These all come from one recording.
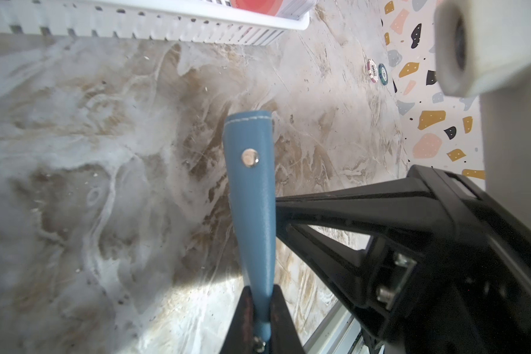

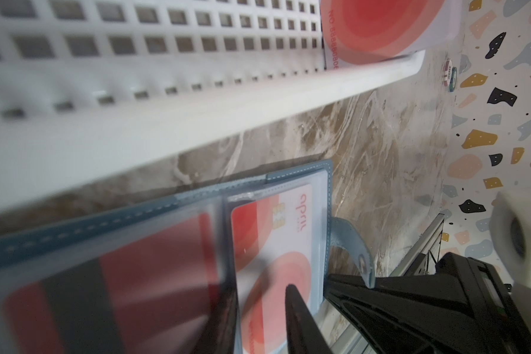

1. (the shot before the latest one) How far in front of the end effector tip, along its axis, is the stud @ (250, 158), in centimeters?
0.9 centimetres
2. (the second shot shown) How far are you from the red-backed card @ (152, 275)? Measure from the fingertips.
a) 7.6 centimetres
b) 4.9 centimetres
b
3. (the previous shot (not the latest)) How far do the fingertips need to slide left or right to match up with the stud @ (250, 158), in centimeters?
0.3 centimetres left
